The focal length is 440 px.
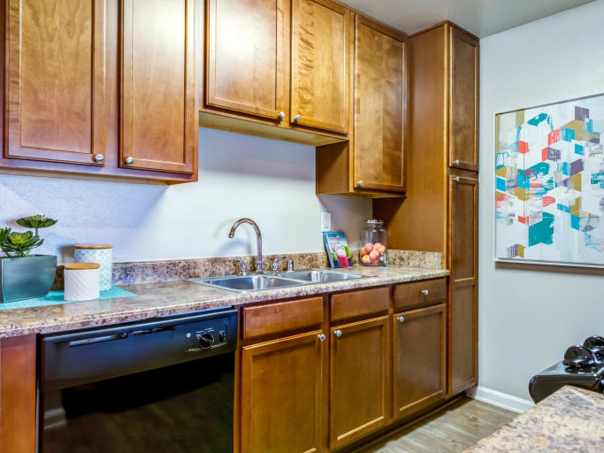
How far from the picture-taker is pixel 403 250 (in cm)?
283

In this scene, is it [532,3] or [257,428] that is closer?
[257,428]

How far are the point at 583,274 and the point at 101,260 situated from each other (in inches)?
95.0

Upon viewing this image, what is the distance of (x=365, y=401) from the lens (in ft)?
7.19

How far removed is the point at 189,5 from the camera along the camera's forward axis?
1.90 m

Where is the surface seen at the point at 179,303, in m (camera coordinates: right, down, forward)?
(-0.42, 0.27, 1.59)

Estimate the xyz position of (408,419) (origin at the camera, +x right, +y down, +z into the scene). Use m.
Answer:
(0.63, 1.13, 2.53)

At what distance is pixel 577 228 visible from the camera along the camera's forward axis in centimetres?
231

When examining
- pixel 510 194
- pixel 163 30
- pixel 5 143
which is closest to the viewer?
pixel 5 143

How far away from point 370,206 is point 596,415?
2.49 metres

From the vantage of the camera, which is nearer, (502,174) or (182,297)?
(182,297)

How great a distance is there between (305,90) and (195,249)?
98 centimetres

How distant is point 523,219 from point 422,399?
1.23 metres

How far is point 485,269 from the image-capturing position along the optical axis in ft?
9.13

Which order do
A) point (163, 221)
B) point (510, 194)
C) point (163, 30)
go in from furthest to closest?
point (510, 194) → point (163, 221) → point (163, 30)

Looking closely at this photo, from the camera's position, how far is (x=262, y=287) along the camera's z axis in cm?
239

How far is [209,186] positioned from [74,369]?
114 cm

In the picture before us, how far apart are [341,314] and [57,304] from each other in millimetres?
1126

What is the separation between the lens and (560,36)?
240 centimetres

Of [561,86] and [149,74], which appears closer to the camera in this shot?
[149,74]

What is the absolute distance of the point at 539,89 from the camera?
8.17 ft

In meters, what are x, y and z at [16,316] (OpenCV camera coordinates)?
(-0.84, 0.27, 1.41)

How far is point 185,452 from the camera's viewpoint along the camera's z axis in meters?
1.60
